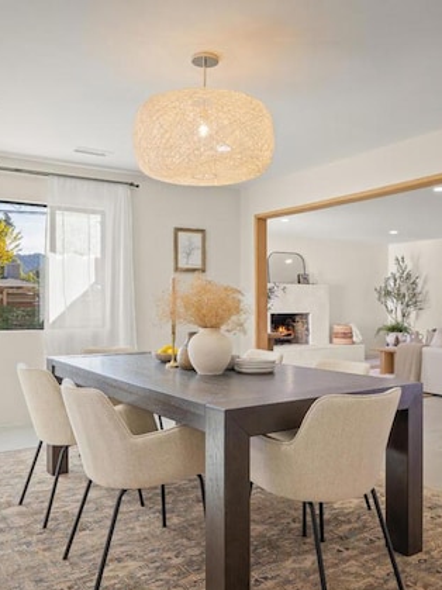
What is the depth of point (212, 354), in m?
2.750
